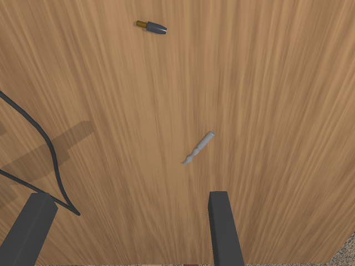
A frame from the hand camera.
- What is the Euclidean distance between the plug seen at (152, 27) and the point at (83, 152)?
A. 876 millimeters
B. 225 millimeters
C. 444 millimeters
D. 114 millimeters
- B
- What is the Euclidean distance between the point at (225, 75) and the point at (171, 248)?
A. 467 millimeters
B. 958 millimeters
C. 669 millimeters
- A
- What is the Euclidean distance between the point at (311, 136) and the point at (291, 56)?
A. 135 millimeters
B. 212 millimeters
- A
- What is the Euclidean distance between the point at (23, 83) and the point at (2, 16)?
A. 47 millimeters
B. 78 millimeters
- B
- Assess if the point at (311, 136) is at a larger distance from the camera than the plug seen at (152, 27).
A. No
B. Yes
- B
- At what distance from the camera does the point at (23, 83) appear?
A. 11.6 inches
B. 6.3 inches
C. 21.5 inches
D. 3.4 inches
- A
